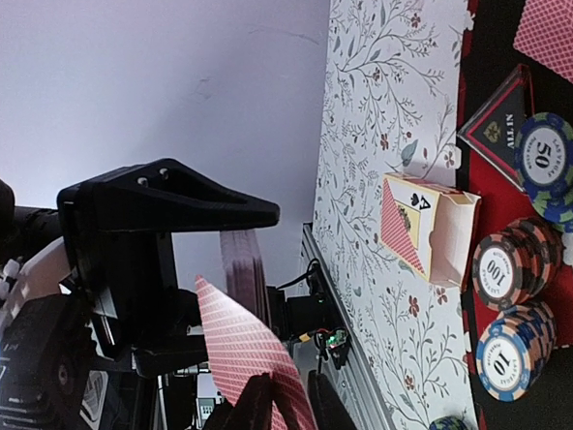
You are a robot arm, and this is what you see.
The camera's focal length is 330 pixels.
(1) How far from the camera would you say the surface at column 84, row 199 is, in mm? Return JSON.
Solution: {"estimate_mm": 125}
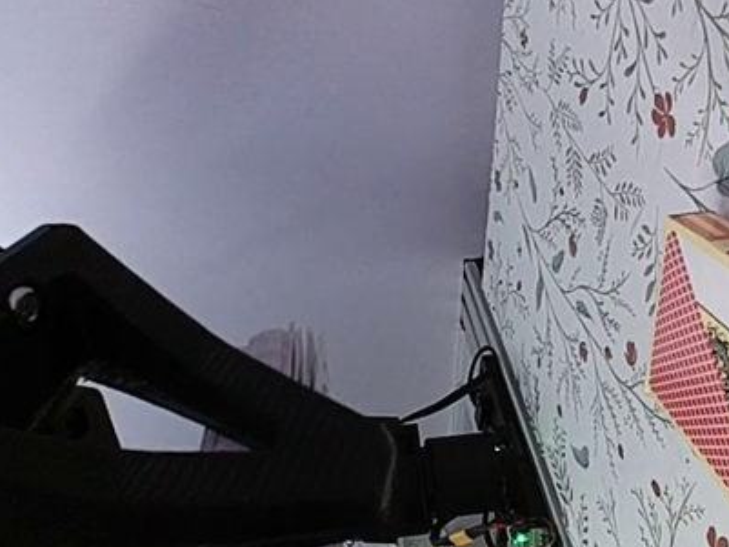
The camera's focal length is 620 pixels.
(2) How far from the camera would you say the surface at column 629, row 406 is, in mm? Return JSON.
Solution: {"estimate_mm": 253}
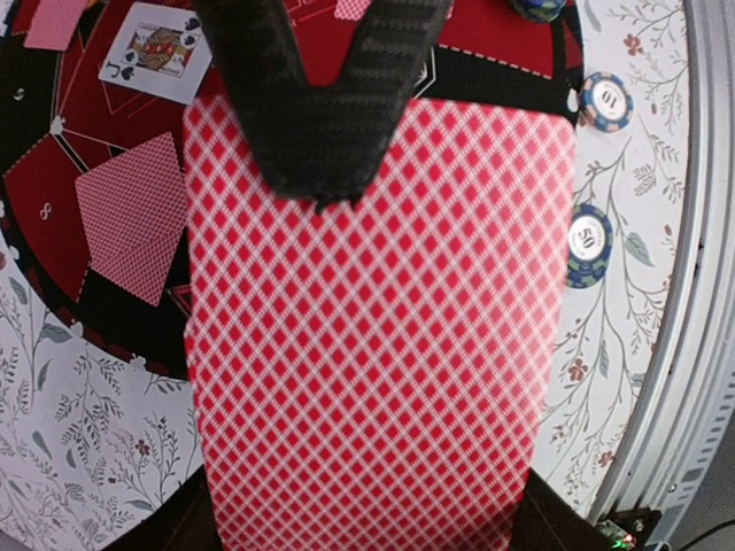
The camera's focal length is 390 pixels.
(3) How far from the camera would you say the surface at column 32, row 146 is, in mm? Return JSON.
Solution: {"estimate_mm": 218}
